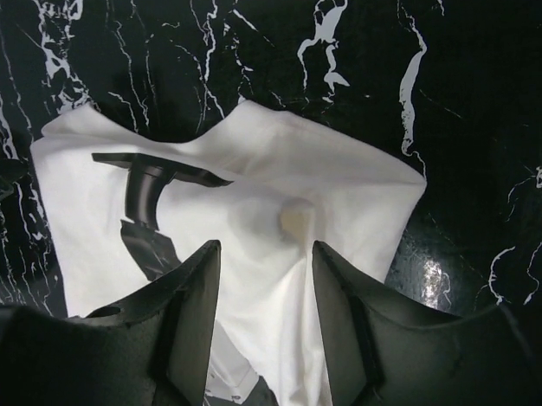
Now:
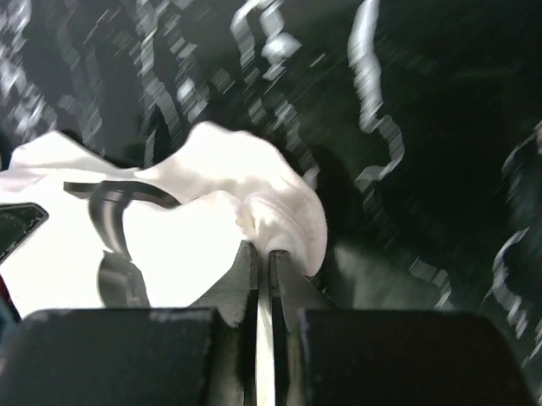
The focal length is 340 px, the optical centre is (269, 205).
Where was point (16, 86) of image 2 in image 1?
[63, 69]
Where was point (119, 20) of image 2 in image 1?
[183, 28]
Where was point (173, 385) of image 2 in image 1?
on the gripper
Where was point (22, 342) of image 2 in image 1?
on the gripper
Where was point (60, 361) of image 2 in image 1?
on the gripper
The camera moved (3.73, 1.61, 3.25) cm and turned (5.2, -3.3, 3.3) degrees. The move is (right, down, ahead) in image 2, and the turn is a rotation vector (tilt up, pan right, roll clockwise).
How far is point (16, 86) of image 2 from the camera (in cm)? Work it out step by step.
In image 1: (63, 69)
Lens distortion: small
Without the rotation = (63, 69) rotated by (-5.2, 3.3, -3.3) degrees = (88, 118)
Shift in x = 88 - 16 = 72 px
Pixels from centre = 88 - 269 = -181 px
Depth = (focal length * move right - pixels from centre * move ahead) / shift = (340 * 3.73 - (-181) * 3.25) / 72 = (1268.2 - (-588.25)) / 72 = 1856.45 / 72 = 25.8 cm
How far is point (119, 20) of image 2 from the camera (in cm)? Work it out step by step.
In image 1: (183, 28)
Lens distortion: small
Without the rotation = (183, 28) rotated by (-5.2, 3.3, -3.3) degrees = (198, 72)
Shift in x = 198 - 119 = 79 px
Pixels from centre = 198 - 269 = -71 px
Depth = (focal length * move right - pixels from centre * move ahead) / shift = (340 * 3.73 - (-71) * 3.25) / 79 = (1268.2 - (-230.75)) / 79 = 1498.95 / 79 = 19.0 cm
